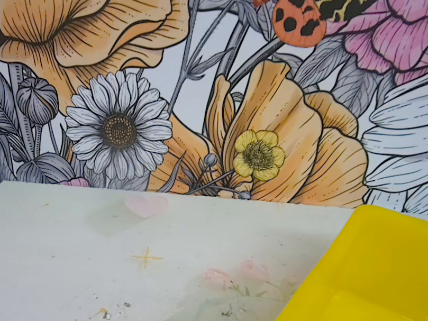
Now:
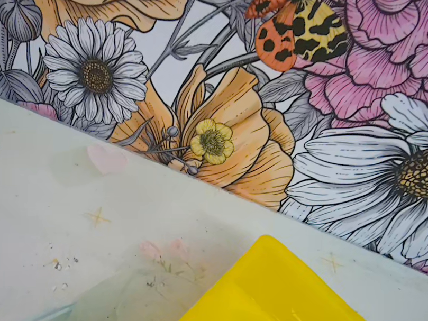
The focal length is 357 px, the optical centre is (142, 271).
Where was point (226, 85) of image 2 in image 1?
[255, 86]
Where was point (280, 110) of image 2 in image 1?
[326, 89]
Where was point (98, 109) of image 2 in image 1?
[128, 164]
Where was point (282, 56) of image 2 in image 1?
[309, 29]
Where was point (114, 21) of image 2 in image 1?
[123, 68]
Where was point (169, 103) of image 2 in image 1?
[199, 130]
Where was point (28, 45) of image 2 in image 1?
[49, 125]
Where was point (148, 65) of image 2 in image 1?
[167, 98]
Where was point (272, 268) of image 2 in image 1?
[388, 245]
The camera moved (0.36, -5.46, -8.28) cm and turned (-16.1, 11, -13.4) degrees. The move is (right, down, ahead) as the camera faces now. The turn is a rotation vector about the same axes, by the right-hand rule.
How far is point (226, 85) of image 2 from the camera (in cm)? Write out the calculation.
Match in image 1: (255, 86)
Lens distortion: small, but non-square pixels can throw off triangulation
Estimated depth: about 42.4 cm
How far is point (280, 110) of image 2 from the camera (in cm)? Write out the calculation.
Match in image 1: (326, 89)
Lens distortion: small, but non-square pixels can throw off triangulation
Estimated depth: about 43.2 cm
